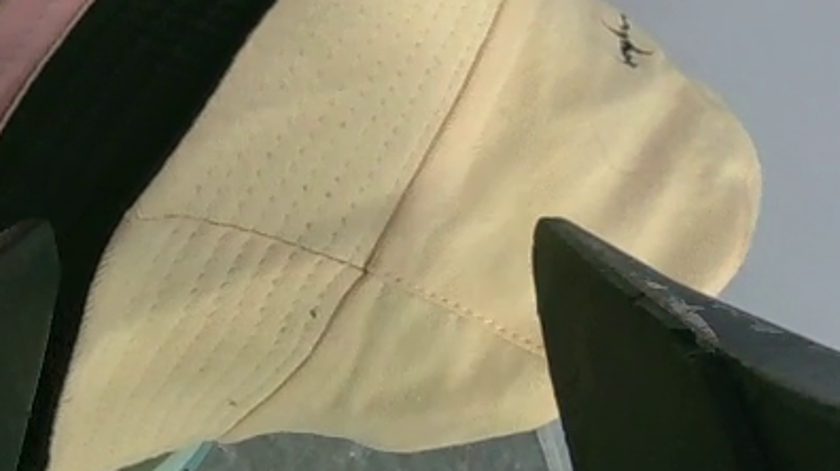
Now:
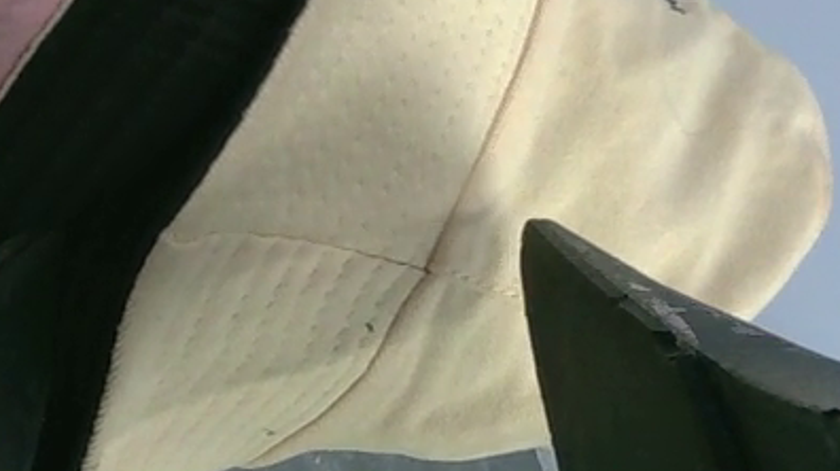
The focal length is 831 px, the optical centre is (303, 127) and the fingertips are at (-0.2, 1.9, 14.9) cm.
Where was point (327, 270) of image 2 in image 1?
[274, 261]
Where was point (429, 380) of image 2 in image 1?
[368, 368]
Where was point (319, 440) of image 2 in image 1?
[278, 417]
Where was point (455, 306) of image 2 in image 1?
[389, 304]
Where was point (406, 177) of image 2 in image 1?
[345, 187]
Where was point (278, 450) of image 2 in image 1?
[245, 425]
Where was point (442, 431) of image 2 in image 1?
[381, 416]
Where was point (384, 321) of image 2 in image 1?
[327, 311]
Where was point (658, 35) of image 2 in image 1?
[600, 84]
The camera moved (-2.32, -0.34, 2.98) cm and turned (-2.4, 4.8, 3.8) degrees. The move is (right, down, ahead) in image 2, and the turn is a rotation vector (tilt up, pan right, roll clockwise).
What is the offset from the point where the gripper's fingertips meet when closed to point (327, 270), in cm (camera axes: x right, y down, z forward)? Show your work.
In image 1: (274, 261)
Lens distortion: small
With the camera's turn undone = (274, 261) rotated by (2.4, -4.8, -3.8) degrees = (212, 230)
Shift in x = 212 − 327 = -115 px
Pixels from centre = 212 − 303 = -91 px
Depth = (focal length × move right − pixels from centre × move ahead) / shift = (831 × (-2.32) − (-91) × 2.98) / (-115) = (-1927.92 − (-271.18)) / (-115) = -1656.74 / (-115) = 14.4 cm
Right of the camera = (x − centre x) × depth / focal length = (327 − 303) × 14.4 / 831 = 0.4 cm
Down from the camera = (y − centre y) × depth / focal length = (270 − 127) × 14.4 / 831 = 2.5 cm
From the fingertips = (right, down, depth) − fingertips = (0.4, 2.5, 14.4) − (-0.2, 1.9, 14.9) = (0.6, 0.6, -0.5) cm
Is that point where the fingertips would close? yes
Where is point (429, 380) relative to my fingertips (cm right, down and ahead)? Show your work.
In image 1: (368, 368)
Lens distortion: small
With the camera's turn undone = (368, 368) rotated by (2.4, -4.8, -3.8) degrees = (312, 327)
Shift in x = 312 − 429 = -117 px
Pixels from centre = 312 − 303 = 9 px
Depth = (focal length × move right − pixels from centre × move ahead) / shift = (831 × (-2.32) − 9 × 2.98) / (-117) = (-1927.92 − 26.82) / (-117) = -1954.74 / (-117) = 16.7 cm
Right of the camera = (x − centre x) × depth / focal length = (429 − 303) × 16.7 / 831 = 2.5 cm
Down from the camera = (y − centre y) × depth / focal length = (380 − 127) × 16.7 / 831 = 5.1 cm
From the fingertips = (right, down, depth) − fingertips = (2.5, 5.1, 16.7) − (-0.2, 1.9, 14.9) = (2.7, 3.2, 1.8) cm
Is that point where the fingertips would close? no
